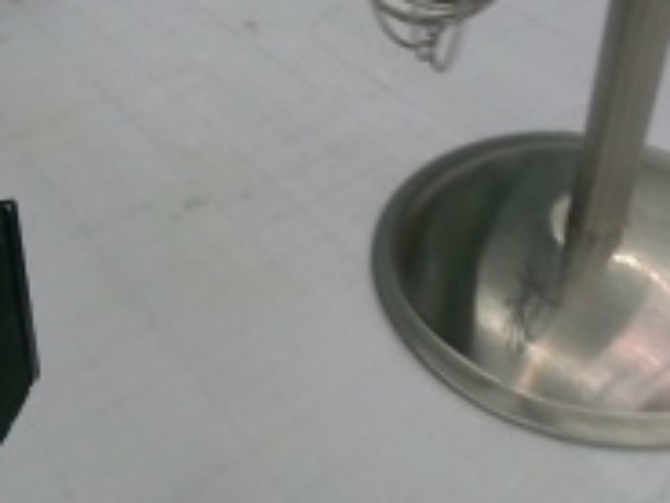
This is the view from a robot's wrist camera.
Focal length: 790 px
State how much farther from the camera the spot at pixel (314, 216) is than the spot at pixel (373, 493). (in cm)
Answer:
8.2 cm.
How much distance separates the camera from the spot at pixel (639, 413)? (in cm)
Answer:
22.6 cm.
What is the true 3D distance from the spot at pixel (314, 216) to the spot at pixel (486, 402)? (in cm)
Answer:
10.0 cm.
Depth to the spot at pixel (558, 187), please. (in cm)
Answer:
29.8 cm.
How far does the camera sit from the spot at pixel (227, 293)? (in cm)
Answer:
27.1 cm.
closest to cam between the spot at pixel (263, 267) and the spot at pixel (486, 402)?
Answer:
The spot at pixel (486, 402).
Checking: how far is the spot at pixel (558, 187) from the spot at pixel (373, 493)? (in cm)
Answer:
14.1 cm.
